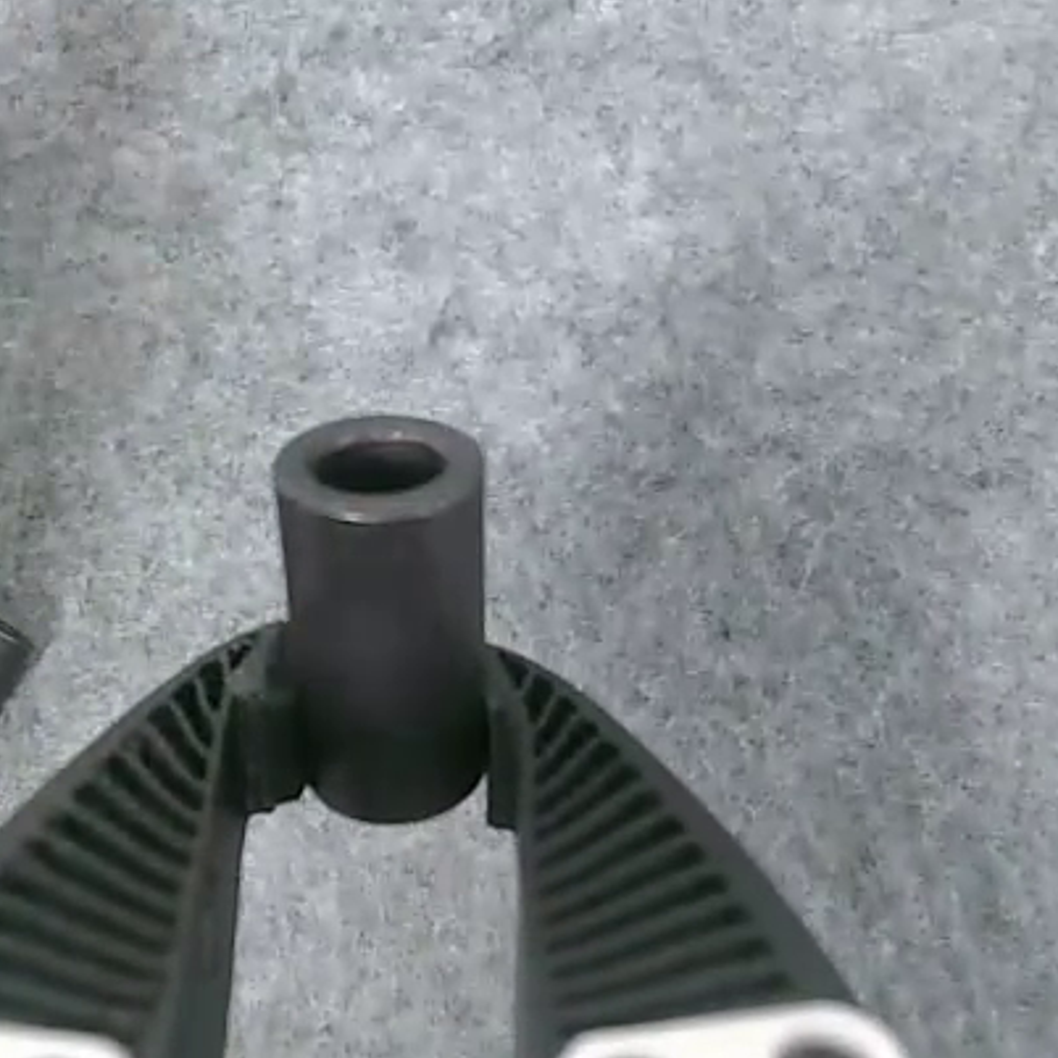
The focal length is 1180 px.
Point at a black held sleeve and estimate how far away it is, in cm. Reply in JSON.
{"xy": [377, 556], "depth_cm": 10.5}
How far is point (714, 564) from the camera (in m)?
0.23
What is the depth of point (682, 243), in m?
0.25
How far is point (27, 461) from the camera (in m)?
0.24
